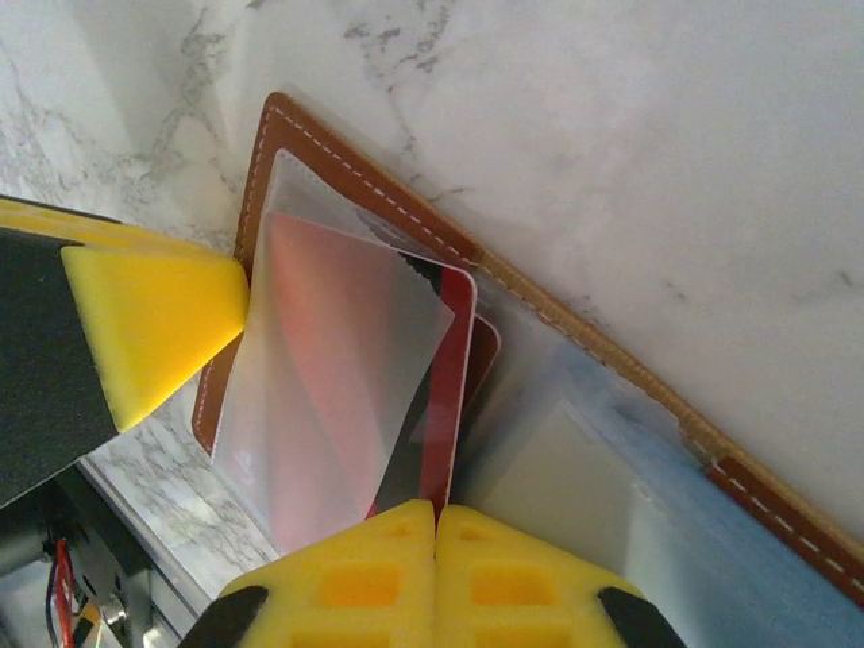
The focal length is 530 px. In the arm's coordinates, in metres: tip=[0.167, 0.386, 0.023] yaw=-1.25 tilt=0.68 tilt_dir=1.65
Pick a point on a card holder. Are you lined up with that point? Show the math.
Card holder: at (535, 323)
Going straight down, the gripper lands at: (459, 514)
Error right in the image: about 0.013 m
Error up in the image: about 0.039 m
Image right, in the arm's axes = (cos(yaw), sin(yaw)) = (cos(-1.25), sin(-1.25)) = (0.315, -0.949)
Image up, in the arm's axes = (-sin(yaw), cos(yaw)) = (0.949, 0.315)
Move = error right * image right + error up * image up = 0.013 * (0.315, -0.949) + 0.039 * (0.949, 0.315) = (0.041, 0.000) m
New position = tip + move = (0.167, 0.386) + (0.041, 0.000) = (0.208, 0.386) m
Length of the move = sqrt(0.041^2 + 0.000^2) = 0.041 m
Lined up (within 0.02 m)? 0.041 >= 0.02, so no
